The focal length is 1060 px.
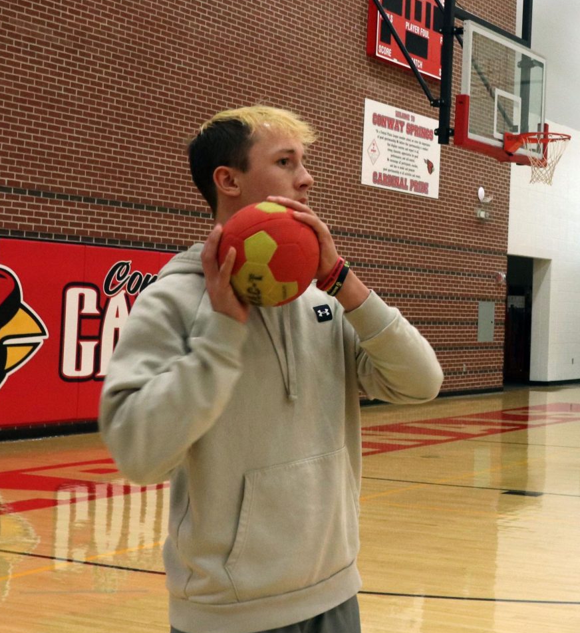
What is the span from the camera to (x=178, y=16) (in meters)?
11.2

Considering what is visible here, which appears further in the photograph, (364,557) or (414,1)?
(414,1)

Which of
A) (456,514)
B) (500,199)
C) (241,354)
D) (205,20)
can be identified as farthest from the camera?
(500,199)

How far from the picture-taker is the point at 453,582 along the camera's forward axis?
5178 millimetres

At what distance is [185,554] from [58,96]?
8798mm

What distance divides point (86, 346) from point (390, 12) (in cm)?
660

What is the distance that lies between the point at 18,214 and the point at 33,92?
114 cm

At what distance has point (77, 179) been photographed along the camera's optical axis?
33.5 feet

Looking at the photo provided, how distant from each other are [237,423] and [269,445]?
2.7 inches

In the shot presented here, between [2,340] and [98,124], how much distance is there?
237 cm

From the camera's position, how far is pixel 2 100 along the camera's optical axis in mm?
9453

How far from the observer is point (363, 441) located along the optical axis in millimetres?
10631

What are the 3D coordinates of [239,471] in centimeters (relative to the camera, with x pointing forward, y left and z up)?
(175, 8, -26)

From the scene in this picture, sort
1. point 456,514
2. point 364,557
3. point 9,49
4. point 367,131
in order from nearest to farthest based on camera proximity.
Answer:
point 364,557
point 456,514
point 9,49
point 367,131

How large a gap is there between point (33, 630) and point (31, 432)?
235 inches

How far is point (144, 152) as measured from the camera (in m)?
10.9

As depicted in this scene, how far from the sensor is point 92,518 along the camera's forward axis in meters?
6.49

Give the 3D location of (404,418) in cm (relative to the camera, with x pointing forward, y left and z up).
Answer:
(1306, -141, -126)

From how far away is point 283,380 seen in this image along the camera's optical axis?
5.92 ft

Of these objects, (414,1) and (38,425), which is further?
(414,1)

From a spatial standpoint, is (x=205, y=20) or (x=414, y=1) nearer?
(x=205, y=20)

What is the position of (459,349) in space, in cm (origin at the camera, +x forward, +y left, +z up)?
(1646, -264, -51)

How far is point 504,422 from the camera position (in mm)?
13049
